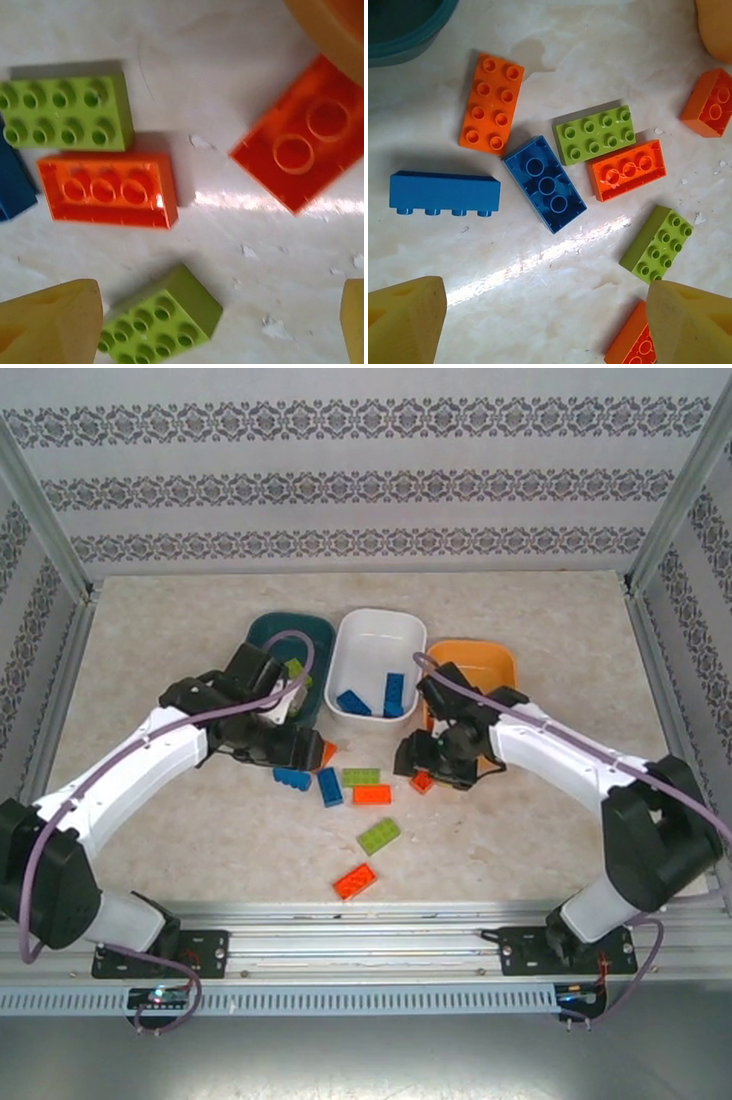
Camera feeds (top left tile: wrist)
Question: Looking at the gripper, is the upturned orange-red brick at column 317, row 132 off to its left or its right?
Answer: Right

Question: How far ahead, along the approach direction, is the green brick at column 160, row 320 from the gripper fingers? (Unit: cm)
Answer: 5.4 cm

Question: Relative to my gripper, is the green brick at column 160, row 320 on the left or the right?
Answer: Left

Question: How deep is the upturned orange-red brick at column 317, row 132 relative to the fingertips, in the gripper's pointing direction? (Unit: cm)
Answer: 4.3 cm

